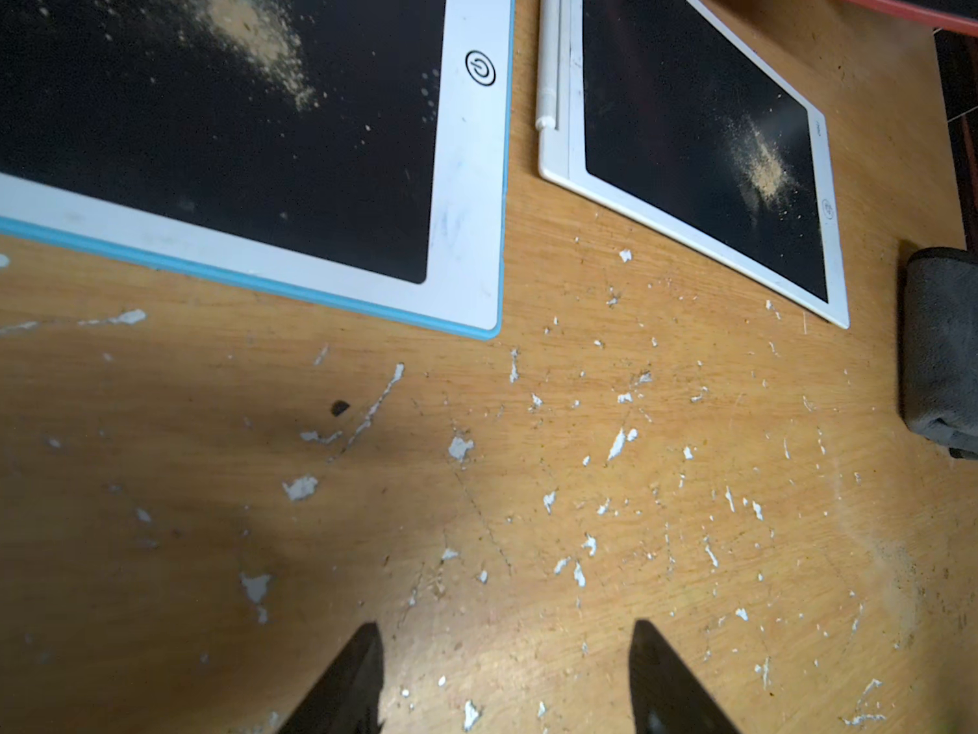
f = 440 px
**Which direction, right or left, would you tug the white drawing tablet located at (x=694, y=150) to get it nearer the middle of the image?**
left

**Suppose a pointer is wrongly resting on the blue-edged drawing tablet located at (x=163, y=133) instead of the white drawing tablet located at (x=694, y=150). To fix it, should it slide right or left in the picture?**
right

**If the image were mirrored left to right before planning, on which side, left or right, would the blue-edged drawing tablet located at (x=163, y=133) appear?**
right

